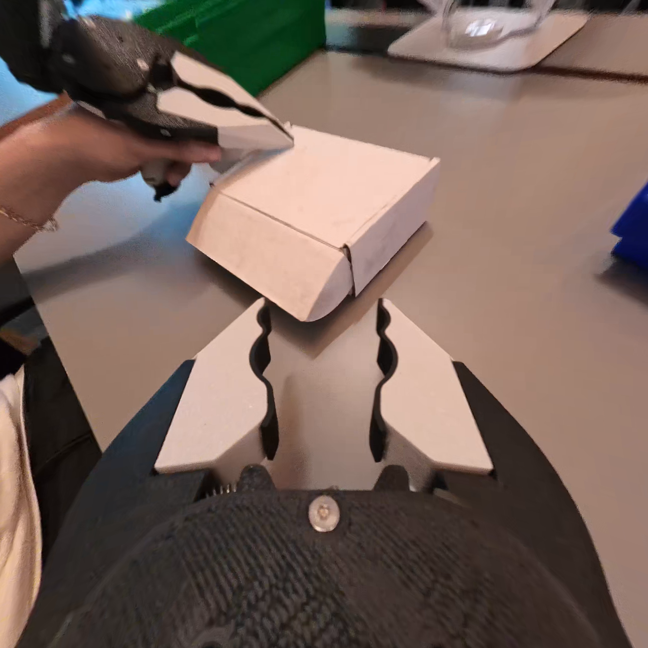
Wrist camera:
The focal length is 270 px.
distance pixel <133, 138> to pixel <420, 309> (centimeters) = 25.6
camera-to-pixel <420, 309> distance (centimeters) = 19.9
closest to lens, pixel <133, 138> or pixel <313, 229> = pixel <313, 229>
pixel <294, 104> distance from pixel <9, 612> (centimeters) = 59.0
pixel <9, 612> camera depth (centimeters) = 18.4
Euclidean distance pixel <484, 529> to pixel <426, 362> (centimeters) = 4.8
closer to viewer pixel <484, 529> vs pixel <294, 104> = pixel <484, 529>
